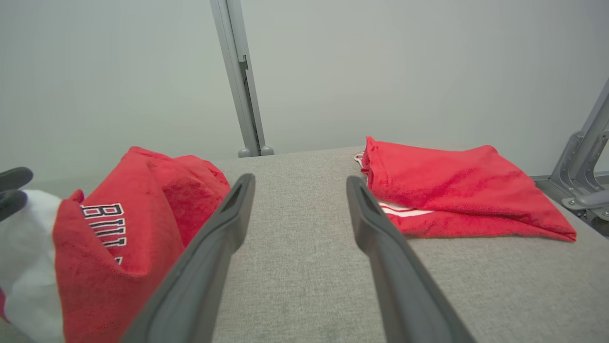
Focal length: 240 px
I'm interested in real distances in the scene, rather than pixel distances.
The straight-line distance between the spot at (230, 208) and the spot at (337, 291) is 14.8 centimetres.
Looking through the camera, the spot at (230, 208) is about 8.3 centimetres away.
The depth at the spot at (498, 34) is 54.7 centimetres.
